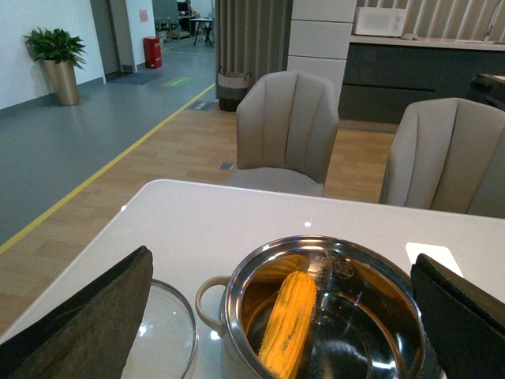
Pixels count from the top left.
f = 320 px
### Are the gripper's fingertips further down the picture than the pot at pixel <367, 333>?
No

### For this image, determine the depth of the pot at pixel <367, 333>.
Approximately 42.2cm

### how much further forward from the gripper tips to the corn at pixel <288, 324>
Approximately 16.8cm

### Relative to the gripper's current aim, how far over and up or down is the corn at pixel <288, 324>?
Right: 3.5cm, down: 25.0cm

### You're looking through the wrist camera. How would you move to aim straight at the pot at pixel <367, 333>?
Right: 14.7cm, down: 30.5cm

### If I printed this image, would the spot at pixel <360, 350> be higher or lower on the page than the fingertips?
Lower

